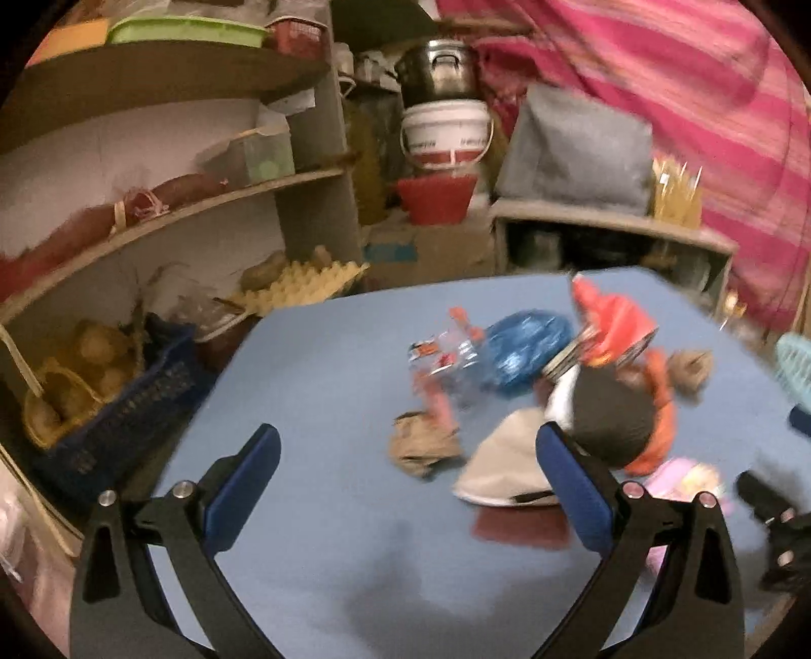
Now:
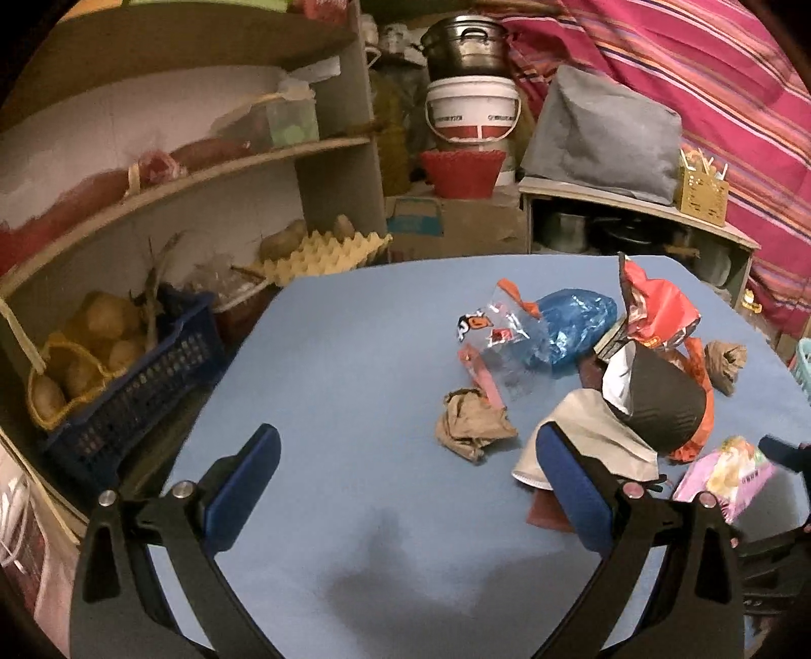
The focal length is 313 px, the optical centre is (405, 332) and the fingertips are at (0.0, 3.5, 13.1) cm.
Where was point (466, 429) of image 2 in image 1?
[411, 449]
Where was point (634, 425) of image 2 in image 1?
[581, 440]
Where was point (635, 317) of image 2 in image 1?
[588, 334]
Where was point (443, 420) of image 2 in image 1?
[393, 440]
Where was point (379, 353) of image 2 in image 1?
[343, 380]
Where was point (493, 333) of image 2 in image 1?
[440, 359]
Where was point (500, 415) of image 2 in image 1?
[447, 435]
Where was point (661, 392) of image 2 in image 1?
[608, 407]
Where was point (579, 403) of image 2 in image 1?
[520, 422]
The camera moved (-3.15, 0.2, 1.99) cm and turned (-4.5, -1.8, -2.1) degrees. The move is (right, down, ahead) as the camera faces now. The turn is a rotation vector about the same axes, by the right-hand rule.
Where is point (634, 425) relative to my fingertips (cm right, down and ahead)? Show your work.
Match in image 1: (581, 440)
Lens distortion: too large to triangulate
Depth ~ 14.7 cm
Right of the camera ~ 13.9 cm
Down from the camera ~ 5.7 cm
From the fingertips = (right, down, depth) - fingertips = (13.9, 5.7, 14.7) - (0.0, 3.5, 13.1) = (13.9, 2.2, 1.6) cm
If I closed now, would that point be between the fingertips? no
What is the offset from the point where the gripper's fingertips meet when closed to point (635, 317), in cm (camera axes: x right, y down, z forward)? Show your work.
Match in image 1: (588, 334)
Lens distortion: too large to triangulate
Depth ~ 22.1 cm
Right of the camera ~ 20.3 cm
Down from the camera ~ -1.4 cm
From the fingertips = (right, down, depth) - fingertips = (20.3, -1.4, 22.1) - (0.0, 3.5, 13.1) = (20.3, -4.9, 9.0) cm
If I closed now, would that point be between the fingertips? no
